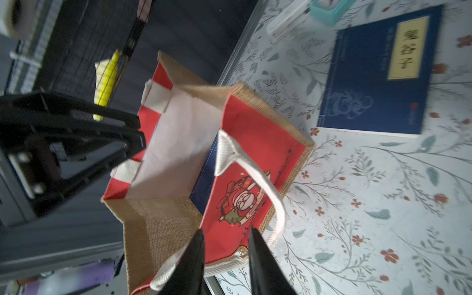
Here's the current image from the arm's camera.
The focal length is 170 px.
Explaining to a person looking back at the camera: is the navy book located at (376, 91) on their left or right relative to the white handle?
Left.
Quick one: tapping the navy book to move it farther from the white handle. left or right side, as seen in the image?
Left.
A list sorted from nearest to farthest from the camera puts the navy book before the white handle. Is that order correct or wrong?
Wrong.
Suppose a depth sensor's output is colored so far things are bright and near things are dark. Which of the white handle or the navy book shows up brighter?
The navy book.
